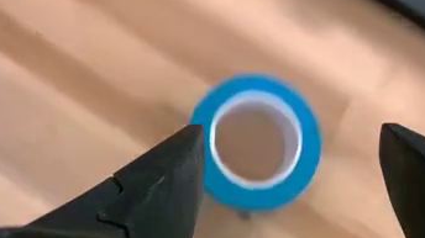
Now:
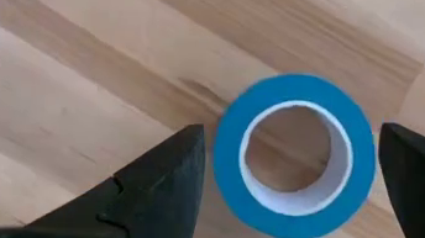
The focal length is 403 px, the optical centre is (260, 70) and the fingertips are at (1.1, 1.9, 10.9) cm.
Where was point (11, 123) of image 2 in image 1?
out of view
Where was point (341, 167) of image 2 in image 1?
[291, 156]
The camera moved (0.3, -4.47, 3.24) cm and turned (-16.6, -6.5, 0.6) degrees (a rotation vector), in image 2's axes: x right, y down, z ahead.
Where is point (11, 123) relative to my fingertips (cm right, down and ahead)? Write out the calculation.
Same point in image 1: out of view, so can't triangulate
Estimated depth ≈ 16.1 cm
Right of the camera ≈ -10.1 cm
Down from the camera ≈ 2.2 cm
From the fingertips = (right, down, depth) - fingertips = (-10.1, 2.2, 16.1) - (1.1, 1.9, 10.9) = (-11.2, 0.3, 5.2) cm
Between the fingers? no
